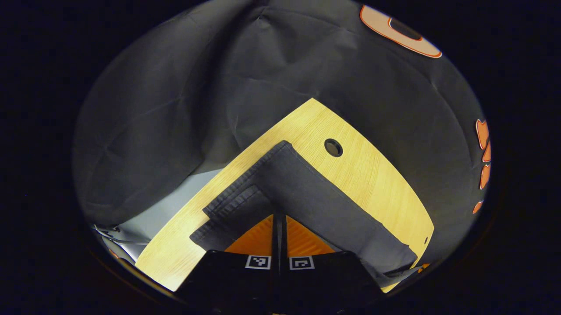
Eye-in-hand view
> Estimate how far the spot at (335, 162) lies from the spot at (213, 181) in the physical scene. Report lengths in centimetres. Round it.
Roughly 27 centimetres.
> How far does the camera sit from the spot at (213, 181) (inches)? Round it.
Roughly 9 inches.
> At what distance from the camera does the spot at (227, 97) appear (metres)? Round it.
Roughly 0.51 metres.
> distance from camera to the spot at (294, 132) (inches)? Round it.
Roughly 13 inches.
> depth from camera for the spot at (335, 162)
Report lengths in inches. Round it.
Roughly 13 inches.
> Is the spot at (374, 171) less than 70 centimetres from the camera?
Yes.
